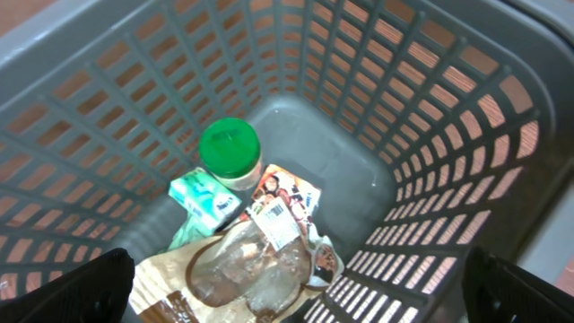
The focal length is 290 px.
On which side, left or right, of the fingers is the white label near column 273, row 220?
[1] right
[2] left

2

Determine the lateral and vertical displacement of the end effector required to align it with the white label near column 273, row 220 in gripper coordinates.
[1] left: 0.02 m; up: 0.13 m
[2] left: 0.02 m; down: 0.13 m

2

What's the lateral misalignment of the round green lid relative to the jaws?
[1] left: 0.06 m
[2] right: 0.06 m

1

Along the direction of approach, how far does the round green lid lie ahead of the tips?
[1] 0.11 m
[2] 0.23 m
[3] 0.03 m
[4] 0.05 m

2

